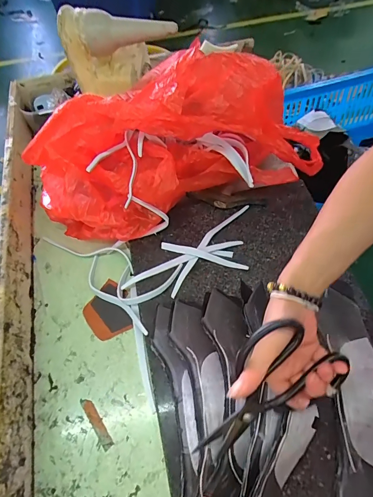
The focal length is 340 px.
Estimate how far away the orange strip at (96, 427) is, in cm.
47.0
